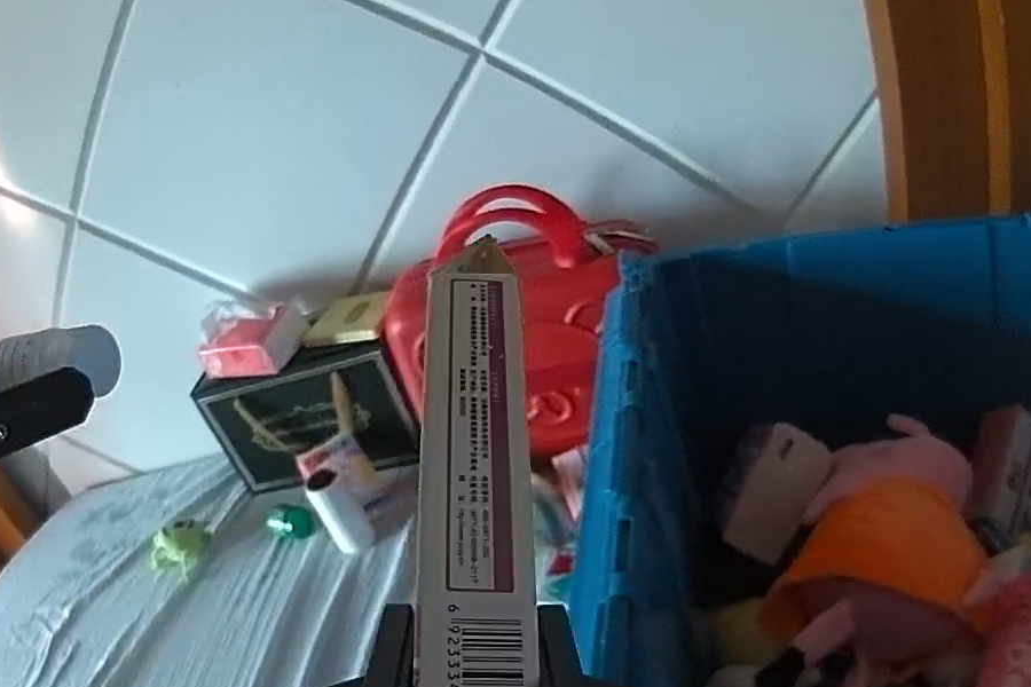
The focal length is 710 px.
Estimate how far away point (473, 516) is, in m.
0.113
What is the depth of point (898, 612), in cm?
30.2
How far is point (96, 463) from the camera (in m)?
1.127
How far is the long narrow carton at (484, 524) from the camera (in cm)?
11.4
